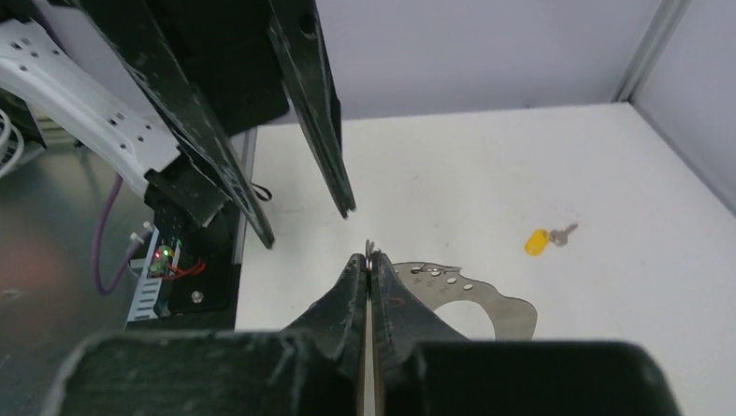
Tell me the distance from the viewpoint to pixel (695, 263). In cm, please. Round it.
Close to 52 cm.
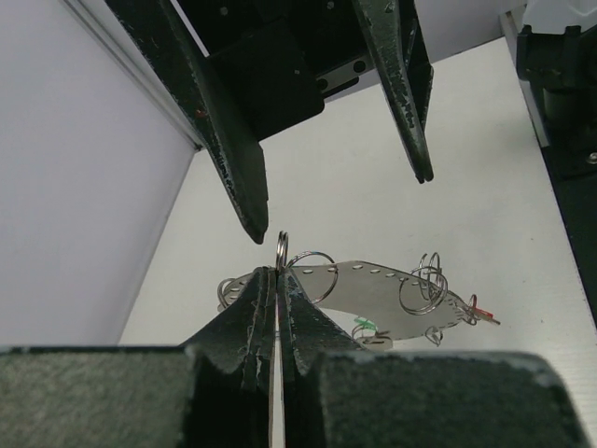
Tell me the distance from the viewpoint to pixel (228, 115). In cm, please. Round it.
Close to 18 cm.
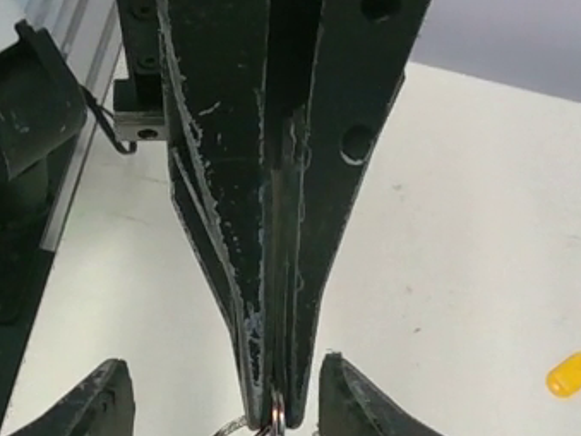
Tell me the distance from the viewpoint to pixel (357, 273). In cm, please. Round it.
Close to 58 cm.
